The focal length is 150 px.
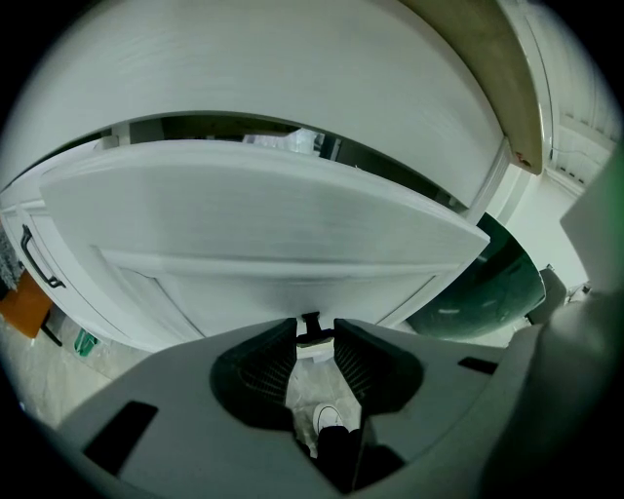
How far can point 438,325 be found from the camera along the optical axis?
524 millimetres
